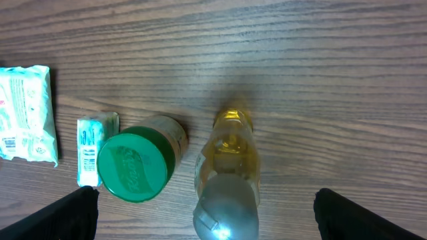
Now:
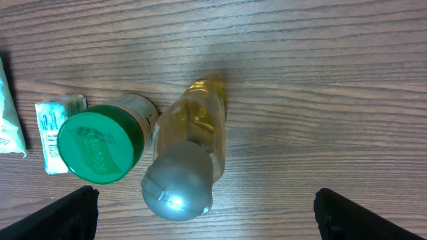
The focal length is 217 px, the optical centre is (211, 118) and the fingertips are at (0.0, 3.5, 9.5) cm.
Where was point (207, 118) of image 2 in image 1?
[247, 150]
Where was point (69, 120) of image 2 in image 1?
[111, 139]
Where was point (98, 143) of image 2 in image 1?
[134, 163]
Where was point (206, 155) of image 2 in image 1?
[250, 189]
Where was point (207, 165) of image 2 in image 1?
[251, 199]
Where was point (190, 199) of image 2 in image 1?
[240, 231]
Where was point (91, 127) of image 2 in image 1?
[130, 147]
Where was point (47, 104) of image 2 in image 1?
[88, 121]
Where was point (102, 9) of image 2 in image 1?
[144, 37]
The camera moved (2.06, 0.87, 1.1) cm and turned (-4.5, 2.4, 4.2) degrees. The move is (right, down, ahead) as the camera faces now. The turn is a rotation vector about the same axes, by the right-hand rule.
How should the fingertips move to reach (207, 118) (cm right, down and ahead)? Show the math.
Same point in image 1: (247, 150)
Lens distortion: small
Corrected for the turn = (247, 150) rotated by (4.5, -2.4, -4.2) degrees = (239, 130)
Disparity in x = 239 − 207 = 32 px
Pixels from centre = 239 − 211 = 28 px
Depth = (focal length × move right − pixels from centre × move ahead) ÷ disparity = (217 × 2.06 − 28 × 1.1) ÷ 32 = (447.02 − 30.8) ÷ 32 = 416.22 ÷ 32 = 13.0 cm
Right of the camera = (x − centre x) × depth ÷ focal length = (207 − 211) × 13.0 ÷ 217 = -0.2 cm
Down from the camera = (y − centre y) × depth ÷ focal length = (118 − 118) × 13.0 ÷ 217 = 0.0 cm
From the fingertips = (right, down, depth) − fingertips = (-0.2, 0.0, 13.0) − (0.0, 3.5, 9.5) = (-0.2, -3.5, 3.5) cm
Would closing now pinch that exact spot? no
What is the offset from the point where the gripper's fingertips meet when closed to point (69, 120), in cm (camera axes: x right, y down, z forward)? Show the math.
Same point in image 1: (111, 139)
Lens distortion: small
Corrected for the turn = (111, 139) rotated by (4.5, -2.4, -4.2) degrees = (102, 130)
Disparity in x = 102 − 69 = 33 px
Pixels from centre = 102 − 211 = -109 px
Depth = (focal length × move right − pixels from centre × move ahead) ÷ disparity = (217 × 2.06 − (-109) × 1.1) ÷ 33 = (447.02 − (-119.9)) ÷ 33 = 566.92 ÷ 33 = 17.2 cm
Right of the camera ≈ -11.4 cm
Down from the camera ≈ 0.1 cm
From the fingertips = (right, down, depth) − fingertips = (-11.4, 0.1, 17.2) − (0.0, 3.5, 9.5) = (-11.4, -3.4, 7.7) cm
Would closing now pinch that exact spot? no
